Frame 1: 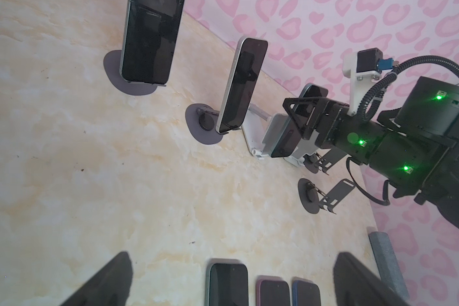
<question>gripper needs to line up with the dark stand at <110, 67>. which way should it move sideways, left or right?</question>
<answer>Left</answer>
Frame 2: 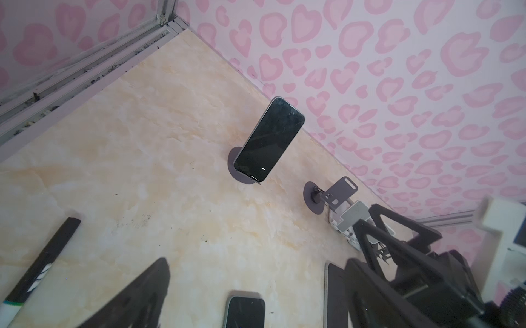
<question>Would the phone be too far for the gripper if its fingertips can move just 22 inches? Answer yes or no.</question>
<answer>No</answer>
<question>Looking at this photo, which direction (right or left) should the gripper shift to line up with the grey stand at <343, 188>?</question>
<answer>Right</answer>
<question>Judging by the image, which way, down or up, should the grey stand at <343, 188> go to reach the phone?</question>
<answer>Up</answer>
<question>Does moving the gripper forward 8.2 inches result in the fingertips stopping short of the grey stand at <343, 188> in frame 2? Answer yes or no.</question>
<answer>Yes</answer>
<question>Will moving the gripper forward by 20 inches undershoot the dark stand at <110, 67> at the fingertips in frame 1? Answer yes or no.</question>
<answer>No</answer>
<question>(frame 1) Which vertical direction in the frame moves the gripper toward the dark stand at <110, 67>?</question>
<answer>Up</answer>
